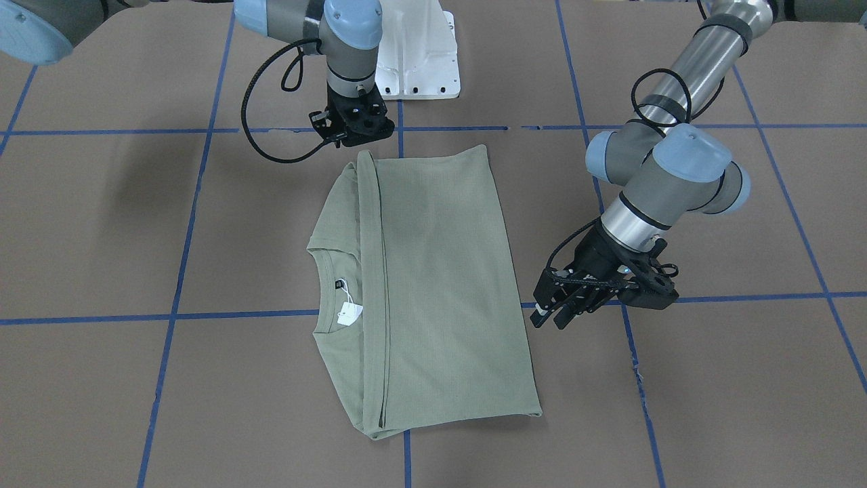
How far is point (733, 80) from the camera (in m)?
1.11
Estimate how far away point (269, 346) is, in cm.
79.7
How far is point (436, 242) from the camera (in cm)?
88.0
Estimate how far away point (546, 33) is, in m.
1.13
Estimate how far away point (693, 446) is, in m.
0.76
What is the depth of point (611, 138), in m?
0.71
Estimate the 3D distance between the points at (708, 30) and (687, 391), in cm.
58.5
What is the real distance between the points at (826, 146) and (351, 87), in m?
1.04
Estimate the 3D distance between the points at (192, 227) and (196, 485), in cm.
44.5
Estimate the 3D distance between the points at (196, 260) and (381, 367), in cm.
39.4
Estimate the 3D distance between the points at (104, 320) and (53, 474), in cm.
24.0
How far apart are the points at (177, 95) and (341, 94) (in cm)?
50.8
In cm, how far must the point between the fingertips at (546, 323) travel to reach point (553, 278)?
11.6
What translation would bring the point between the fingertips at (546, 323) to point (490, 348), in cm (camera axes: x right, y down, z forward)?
-7.5, 5.7, 8.6
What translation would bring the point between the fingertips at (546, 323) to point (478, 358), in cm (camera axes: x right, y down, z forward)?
-9.7, 7.1, 7.2
